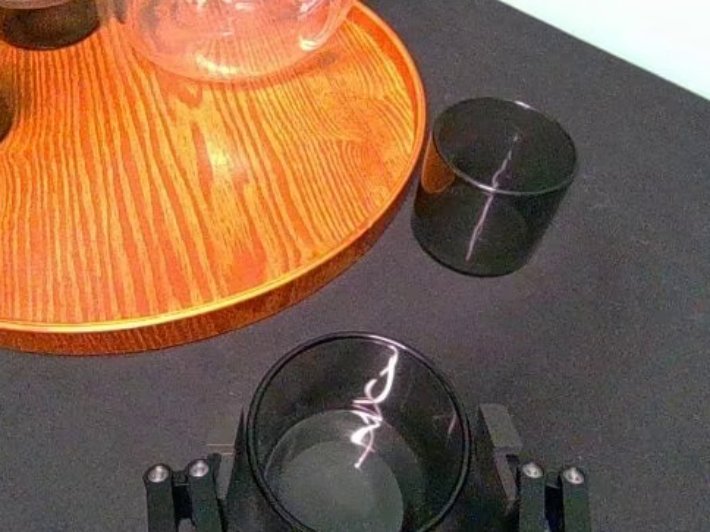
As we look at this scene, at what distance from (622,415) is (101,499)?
0.675ft

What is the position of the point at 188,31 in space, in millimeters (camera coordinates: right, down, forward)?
(-94, -132, 318)

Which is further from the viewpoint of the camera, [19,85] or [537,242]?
[19,85]

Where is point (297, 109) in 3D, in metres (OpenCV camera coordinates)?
(-0.035, -0.094, 0.343)

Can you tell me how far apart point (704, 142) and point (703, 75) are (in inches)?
2.58

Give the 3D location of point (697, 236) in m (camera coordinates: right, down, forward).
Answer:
(0.183, -0.016, 0.311)

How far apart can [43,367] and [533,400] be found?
202 millimetres

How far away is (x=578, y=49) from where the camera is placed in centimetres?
41.9

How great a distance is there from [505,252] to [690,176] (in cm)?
15.4

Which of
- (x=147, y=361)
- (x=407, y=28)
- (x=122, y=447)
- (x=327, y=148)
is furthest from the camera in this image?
(x=407, y=28)

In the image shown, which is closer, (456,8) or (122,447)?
(122,447)

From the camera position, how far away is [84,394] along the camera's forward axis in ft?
0.746

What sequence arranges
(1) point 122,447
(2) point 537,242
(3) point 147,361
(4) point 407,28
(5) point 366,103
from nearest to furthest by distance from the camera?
(1) point 122,447, (3) point 147,361, (2) point 537,242, (5) point 366,103, (4) point 407,28

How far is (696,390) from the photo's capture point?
0.253 metres

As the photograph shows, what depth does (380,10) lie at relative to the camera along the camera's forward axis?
1.414ft

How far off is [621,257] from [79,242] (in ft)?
0.877

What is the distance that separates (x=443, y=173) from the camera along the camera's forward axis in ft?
0.821

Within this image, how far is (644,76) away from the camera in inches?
15.83

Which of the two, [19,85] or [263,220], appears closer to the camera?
[263,220]

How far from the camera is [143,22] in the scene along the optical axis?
323 millimetres

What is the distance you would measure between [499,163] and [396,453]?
0.165 meters

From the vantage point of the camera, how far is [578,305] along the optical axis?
27.6 centimetres

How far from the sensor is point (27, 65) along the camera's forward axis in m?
0.349
